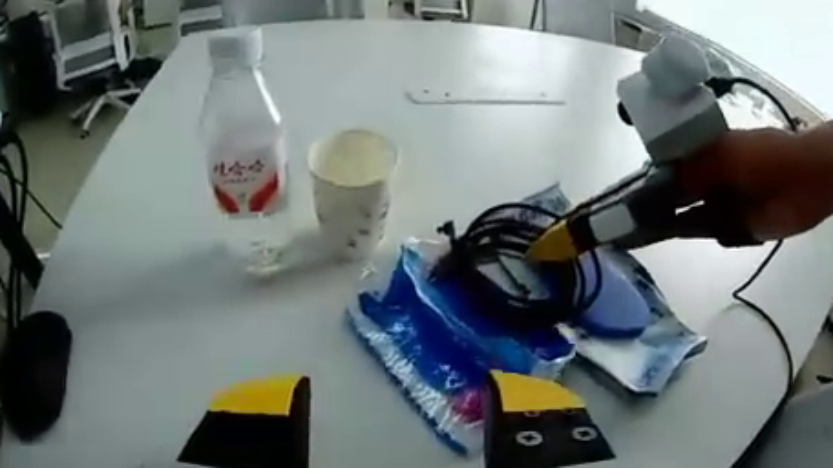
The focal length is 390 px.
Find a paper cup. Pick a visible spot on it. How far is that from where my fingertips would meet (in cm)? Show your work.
Where the fingertips would meet: pixel (389, 358), depth: about 12.4 cm
Paper cup: pixel (355, 161), depth: about 30.6 cm
Ahead = object depth - fingertip depth = 30.6 - 12.4 = 18.2 cm
Right of the fingertips: about -3.1 cm
Down from the fingertips: about -8.8 cm
Total distance = sqrt(ahead^2 + right^2 + down^2) = sqrt(18.2^2 + (-3.1)^2 + (-8.8)^2) = 20.5 cm
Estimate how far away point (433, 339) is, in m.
0.23
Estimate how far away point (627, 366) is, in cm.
22.3
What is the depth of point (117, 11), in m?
1.72
